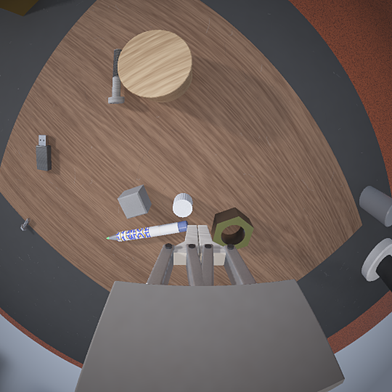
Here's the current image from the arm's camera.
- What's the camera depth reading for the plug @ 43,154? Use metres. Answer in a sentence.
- The distance between the camera and the plug @ 43,154 comes out to 0.166 m.
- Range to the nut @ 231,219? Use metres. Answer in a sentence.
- In camera coordinates, the nut @ 231,219 has a depth of 0.184 m.
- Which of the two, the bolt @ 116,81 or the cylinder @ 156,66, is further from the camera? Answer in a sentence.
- In terms of distance to the camera, between the bolt @ 116,81 and the cylinder @ 156,66 the larger belongs to the bolt.
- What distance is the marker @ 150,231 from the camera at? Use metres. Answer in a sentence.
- The z-distance from the camera to the marker @ 150,231 is 0.201 m.
